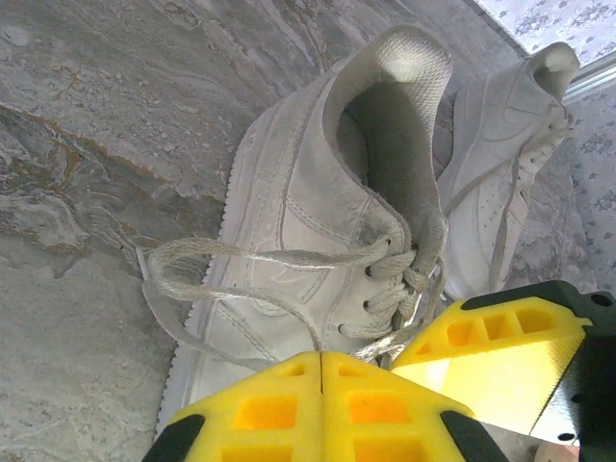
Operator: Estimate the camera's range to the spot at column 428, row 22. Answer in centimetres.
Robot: 45.2 cm
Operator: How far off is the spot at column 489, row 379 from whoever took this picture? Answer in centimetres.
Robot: 12.9 cm
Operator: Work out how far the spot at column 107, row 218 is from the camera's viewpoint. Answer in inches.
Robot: 7.1 in
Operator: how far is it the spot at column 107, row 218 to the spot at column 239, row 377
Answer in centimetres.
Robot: 9.9 cm
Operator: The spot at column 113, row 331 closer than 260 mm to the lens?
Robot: yes
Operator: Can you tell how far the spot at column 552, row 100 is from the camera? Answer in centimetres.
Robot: 34.1 cm
